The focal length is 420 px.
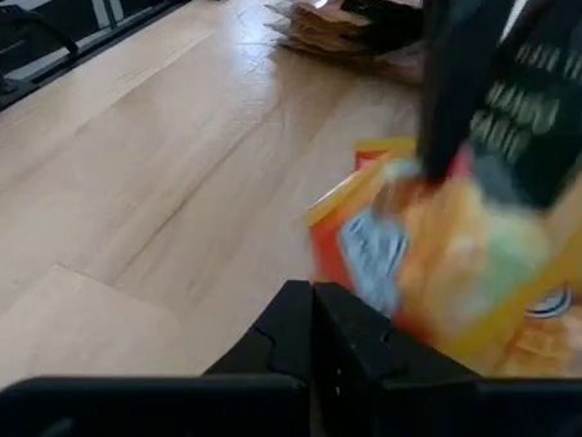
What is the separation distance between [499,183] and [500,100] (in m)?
0.02

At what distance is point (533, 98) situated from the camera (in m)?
0.11

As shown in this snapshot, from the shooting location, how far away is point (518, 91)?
0.11 metres

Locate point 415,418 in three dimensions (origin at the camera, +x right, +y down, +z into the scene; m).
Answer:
(0.014, 0.023, 0.049)

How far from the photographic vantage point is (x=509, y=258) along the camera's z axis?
9.9 centimetres

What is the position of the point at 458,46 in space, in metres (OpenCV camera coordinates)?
(0.037, -0.039, 0.095)

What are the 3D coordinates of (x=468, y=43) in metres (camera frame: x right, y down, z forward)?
(0.039, -0.039, 0.094)

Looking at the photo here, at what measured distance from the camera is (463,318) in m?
0.10

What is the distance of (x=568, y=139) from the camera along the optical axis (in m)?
0.10

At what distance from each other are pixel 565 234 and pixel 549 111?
30 mm

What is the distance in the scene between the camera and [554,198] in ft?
0.33

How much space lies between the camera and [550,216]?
3.96 inches

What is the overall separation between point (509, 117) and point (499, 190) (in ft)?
0.06

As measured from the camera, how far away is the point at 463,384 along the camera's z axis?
0.04m

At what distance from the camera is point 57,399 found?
0.03 meters

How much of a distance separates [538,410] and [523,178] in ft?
0.26
